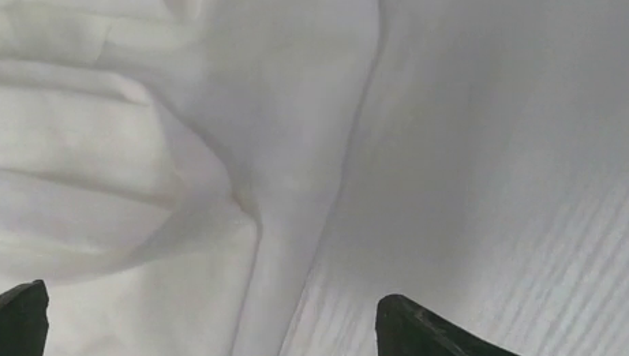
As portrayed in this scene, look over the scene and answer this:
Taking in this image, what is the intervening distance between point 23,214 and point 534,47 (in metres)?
0.167

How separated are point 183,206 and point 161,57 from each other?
2.00 inches

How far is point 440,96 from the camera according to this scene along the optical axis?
18.4 cm

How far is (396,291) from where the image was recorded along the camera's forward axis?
19.3cm

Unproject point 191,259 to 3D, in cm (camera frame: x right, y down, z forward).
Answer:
(-4.3, 2.9, 20.3)

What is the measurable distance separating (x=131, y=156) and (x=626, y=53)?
5.89 inches

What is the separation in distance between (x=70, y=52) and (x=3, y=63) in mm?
27

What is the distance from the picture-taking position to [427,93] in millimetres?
185

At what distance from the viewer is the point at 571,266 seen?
18.4 cm

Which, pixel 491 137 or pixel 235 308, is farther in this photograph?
pixel 235 308

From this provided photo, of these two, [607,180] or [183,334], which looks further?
[183,334]

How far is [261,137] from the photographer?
19.5 centimetres

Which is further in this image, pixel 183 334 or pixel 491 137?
pixel 183 334

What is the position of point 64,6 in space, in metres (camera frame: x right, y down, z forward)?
(-0.087, -0.060, 0.201)

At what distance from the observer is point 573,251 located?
183 mm

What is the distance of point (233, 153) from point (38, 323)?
0.086 meters

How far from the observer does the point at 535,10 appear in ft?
0.582

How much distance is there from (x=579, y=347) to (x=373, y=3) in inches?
4.71

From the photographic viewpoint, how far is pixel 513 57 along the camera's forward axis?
0.589 feet

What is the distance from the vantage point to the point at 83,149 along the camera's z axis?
0.648 feet

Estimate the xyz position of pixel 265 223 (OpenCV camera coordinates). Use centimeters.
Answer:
(-1.7, 1.5, 19.8)
